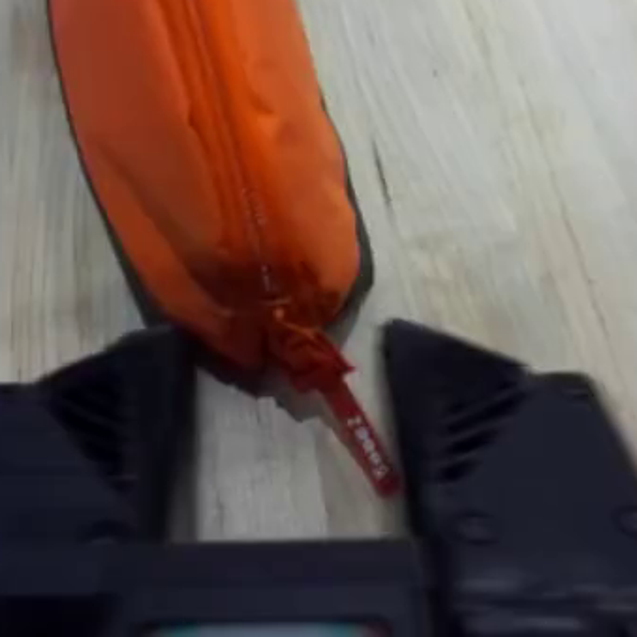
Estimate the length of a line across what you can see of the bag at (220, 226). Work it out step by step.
True size ≈ 7.3 cm
Edges: (121, 257), (349, 187)
Size in pixels = √((349 − 121)² + (257 − 187)²) = 239 px
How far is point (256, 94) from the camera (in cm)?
16.4
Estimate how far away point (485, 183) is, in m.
0.261
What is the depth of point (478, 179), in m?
0.262
